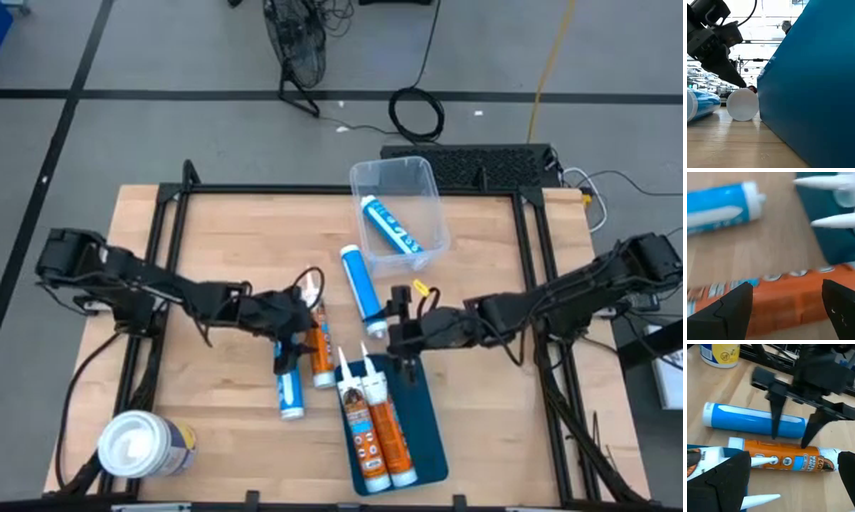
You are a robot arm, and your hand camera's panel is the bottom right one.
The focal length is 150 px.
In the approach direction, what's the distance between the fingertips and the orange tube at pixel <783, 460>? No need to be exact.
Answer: About 13cm, forward only.
